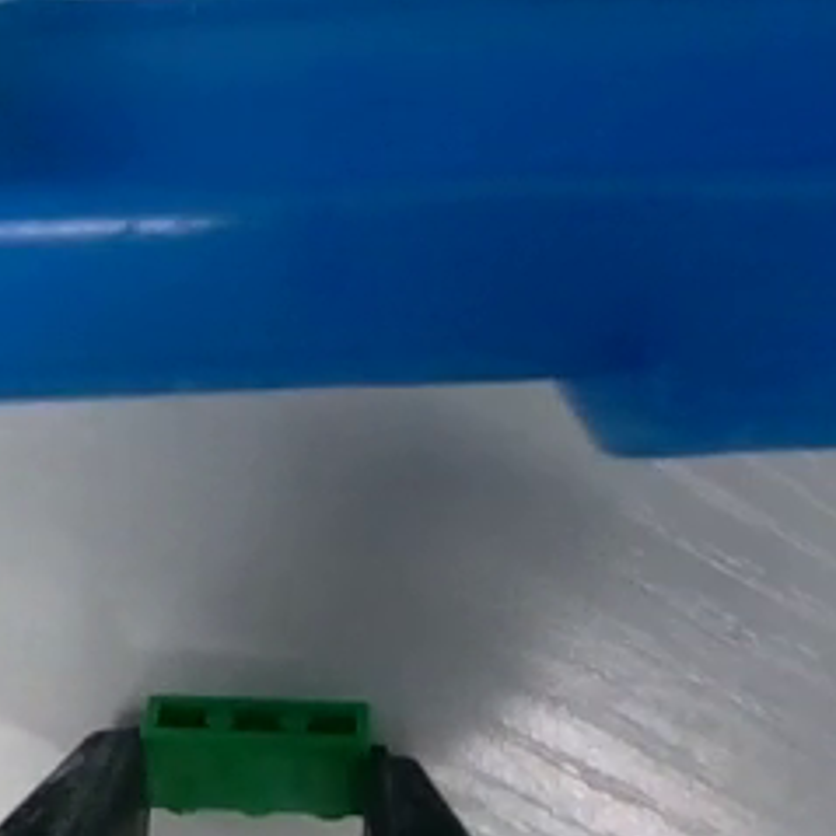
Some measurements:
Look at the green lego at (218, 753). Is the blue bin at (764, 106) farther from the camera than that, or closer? Closer
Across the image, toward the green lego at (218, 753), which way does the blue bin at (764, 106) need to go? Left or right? Left
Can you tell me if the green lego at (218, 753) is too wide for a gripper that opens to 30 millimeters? No
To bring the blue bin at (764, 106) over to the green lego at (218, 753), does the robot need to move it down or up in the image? Down
